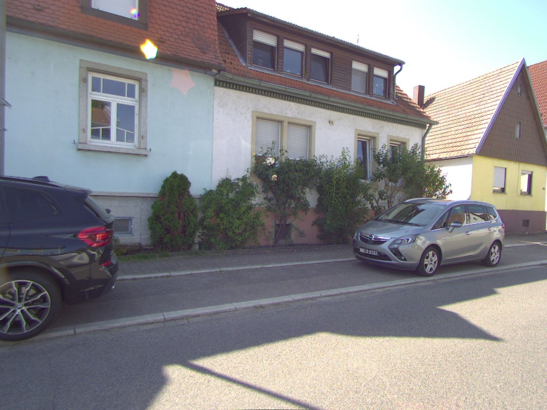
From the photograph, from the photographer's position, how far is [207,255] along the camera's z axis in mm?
7943

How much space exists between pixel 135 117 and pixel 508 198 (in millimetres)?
17773

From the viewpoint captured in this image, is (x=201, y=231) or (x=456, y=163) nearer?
(x=201, y=231)

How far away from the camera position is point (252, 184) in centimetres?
978

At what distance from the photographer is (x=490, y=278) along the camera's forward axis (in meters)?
7.19

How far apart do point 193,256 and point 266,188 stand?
299 centimetres

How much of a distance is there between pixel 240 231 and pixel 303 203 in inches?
96.9

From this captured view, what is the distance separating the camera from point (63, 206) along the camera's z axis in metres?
3.76

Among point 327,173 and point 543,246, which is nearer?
point 327,173

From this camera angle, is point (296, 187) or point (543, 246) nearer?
point (296, 187)

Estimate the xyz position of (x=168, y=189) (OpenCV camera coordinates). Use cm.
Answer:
(-247, -34, 789)

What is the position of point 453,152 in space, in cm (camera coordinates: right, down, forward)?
(856, -240, 1602)

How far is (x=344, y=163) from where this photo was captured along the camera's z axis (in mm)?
10575

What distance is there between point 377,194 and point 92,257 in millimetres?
9283

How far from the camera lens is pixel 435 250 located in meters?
7.43

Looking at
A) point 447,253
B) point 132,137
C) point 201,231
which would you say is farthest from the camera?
point 201,231

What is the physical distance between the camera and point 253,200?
32.4ft

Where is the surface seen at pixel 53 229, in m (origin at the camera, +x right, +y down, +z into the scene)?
(-2.38, 0.25, 3.64)

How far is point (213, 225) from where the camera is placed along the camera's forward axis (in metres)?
8.79

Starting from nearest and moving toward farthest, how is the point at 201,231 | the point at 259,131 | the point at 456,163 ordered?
the point at 201,231 → the point at 259,131 → the point at 456,163

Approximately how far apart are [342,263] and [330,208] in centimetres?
266

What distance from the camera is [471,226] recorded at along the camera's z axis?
8110 mm

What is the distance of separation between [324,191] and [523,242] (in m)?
9.09
